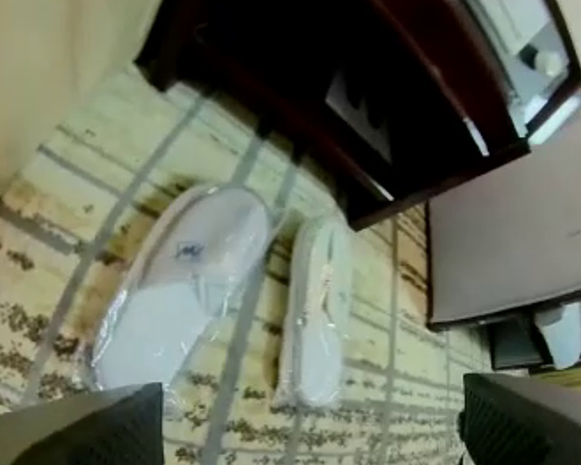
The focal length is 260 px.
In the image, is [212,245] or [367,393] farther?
[367,393]

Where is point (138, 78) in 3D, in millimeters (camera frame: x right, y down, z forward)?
(-252, -253, 381)

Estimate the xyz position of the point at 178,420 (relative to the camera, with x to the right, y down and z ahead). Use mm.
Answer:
(-135, 217, 261)

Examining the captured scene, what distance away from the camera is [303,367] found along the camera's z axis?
0.330 meters

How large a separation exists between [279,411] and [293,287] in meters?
0.182

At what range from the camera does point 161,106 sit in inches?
15.47

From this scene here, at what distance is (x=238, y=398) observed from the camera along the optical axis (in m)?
0.310

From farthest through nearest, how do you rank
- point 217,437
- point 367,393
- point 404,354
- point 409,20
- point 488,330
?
1. point 488,330
2. point 404,354
3. point 367,393
4. point 217,437
5. point 409,20

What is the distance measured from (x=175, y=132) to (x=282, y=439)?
484 millimetres

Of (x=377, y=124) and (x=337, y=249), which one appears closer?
(x=337, y=249)

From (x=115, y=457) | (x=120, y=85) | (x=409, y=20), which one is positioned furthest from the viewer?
(x=120, y=85)

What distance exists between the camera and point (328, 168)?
59.7 centimetres

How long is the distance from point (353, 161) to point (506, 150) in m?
0.250

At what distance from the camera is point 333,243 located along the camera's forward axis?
0.432 meters

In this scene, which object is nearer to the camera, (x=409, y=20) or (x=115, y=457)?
(x=115, y=457)

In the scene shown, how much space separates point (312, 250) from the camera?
1.319ft

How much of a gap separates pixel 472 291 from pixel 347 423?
17.84 inches

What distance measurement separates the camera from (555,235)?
45.7 cm

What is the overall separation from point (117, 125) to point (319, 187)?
38.1 cm

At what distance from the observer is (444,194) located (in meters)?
0.855

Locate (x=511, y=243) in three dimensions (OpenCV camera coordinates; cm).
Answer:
(55.9, 2.2, 54.9)

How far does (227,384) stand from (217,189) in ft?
0.869

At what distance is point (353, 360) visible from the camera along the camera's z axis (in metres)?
0.448
